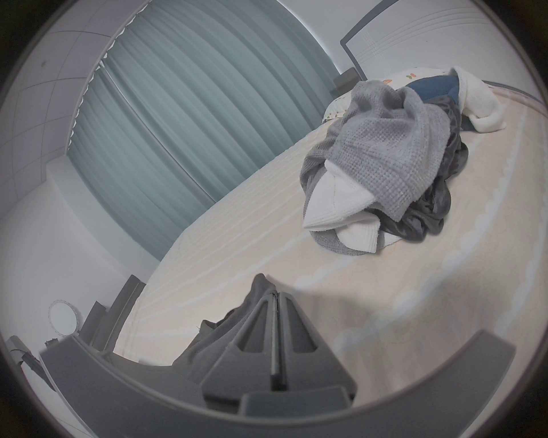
Looking at the spot at (235, 182) and the spot at (371, 260), the one further back is the spot at (235, 182).
Looking at the spot at (358, 197) and the spot at (193, 182), the one further back is the spot at (193, 182).
Seen from the camera, the spot at (228, 120) lies at a depth of 44.4 inches.
From the viewpoint of this photo, the spot at (178, 119) is 41.8 inches away.
In this image, the depth of the spot at (266, 89) is roughly 40.0 inches.
